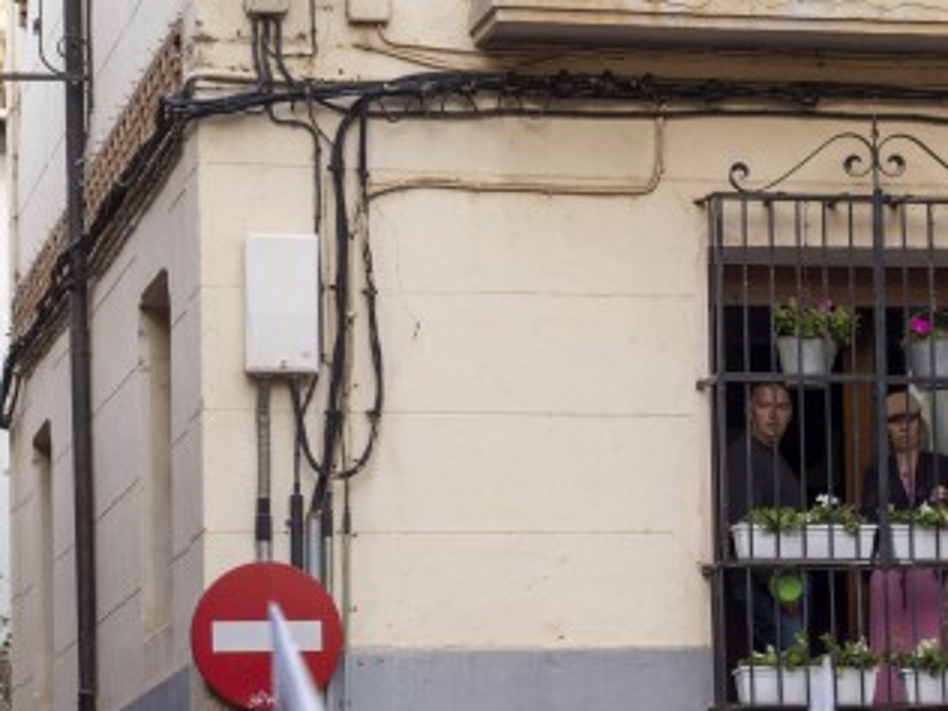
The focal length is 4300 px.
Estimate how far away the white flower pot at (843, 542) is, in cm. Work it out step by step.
Endpoints: (804, 542), (873, 542)
Real size ≈ 28.2 cm
Size in pixels = 873 - 804 = 69 px
Depth = focal length · real size / size in pixels = 4300 · 28.2 / 69 = 1757.4 cm
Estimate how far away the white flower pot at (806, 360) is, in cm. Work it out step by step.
Endpoints: (776, 350), (837, 350)
Real size ≈ 25.1 cm
Size in pixels = 837 - 776 = 61 px
Depth = focal length · real size / size in pixels = 4300 · 25.1 / 61 = 1769.3 cm
